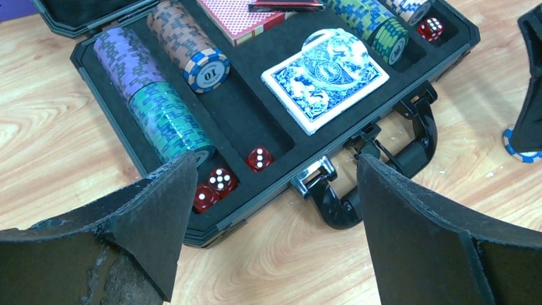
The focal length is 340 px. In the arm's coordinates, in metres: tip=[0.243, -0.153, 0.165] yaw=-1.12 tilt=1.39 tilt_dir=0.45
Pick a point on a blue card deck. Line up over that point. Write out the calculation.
Blue card deck: pixel (330, 75)
Where the gripper would land: (271, 229)
Offset right in the image ~ 0.046 m
Offset up in the image ~ 0.111 m
Image right, in the arm's axes = (cos(yaw), sin(yaw)) = (cos(-1.12), sin(-1.12)) = (0.436, -0.900)
Image up, in the arm's axes = (-sin(yaw), cos(yaw)) = (0.900, 0.436)
Move = offset right * image right + offset up * image up = 0.046 * (0.436, -0.900) + 0.111 * (0.900, 0.436) = (0.120, 0.007) m
Target = tip + move = (0.243, -0.153) + (0.120, 0.007) = (0.363, -0.146) m
Distance to move = sqrt(0.120**2 + 0.007**2) = 0.120 m
Already lined up (within 0.02 m)? 0.120 >= 0.02, so no
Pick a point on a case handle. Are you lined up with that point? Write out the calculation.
Case handle: pixel (338, 209)
Where the gripper would land: (271, 229)
Offset right in the image ~ 0.053 m
Offset up in the image ~ 0.011 m
Image right, in the arm's axes = (cos(yaw), sin(yaw)) = (cos(-1.12), sin(-1.12)) = (0.436, -0.900)
Image up, in the arm's axes = (-sin(yaw), cos(yaw)) = (0.900, 0.436)
Move = offset right * image right + offset up * image up = 0.053 * (0.436, -0.900) + 0.011 * (0.900, 0.436) = (0.033, -0.043) m
Target = tip + move = (0.243, -0.153) + (0.033, -0.043) = (0.276, -0.196) m
Distance to move = sqrt(0.033**2 + (-0.043)**2) = 0.054 m
Lined up (within 0.02 m)? 0.054 >= 0.02, so no
